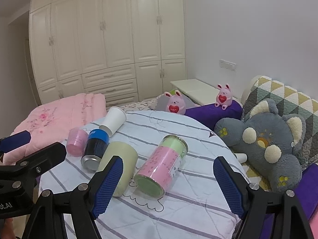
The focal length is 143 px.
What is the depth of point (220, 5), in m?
1.016
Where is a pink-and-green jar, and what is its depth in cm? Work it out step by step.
Pixel: (162, 165)
Edge pixels: (149, 156), (175, 174)
Size in pixels = √((175 − 149)² + (174 − 156)²) = 32 px
True size ≈ 6.1 cm
Depth = focal length × true size / size in pixels = 143 × 6.1 / 32 = 27.3 cm
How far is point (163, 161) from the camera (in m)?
0.264
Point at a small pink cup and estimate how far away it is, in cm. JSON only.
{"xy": [77, 141], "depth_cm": 34.3}
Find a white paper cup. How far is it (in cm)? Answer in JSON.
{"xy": [112, 120], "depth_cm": 43.0}
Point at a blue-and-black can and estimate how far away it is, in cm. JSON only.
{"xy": [95, 149], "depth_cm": 30.4}
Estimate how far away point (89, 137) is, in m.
0.341
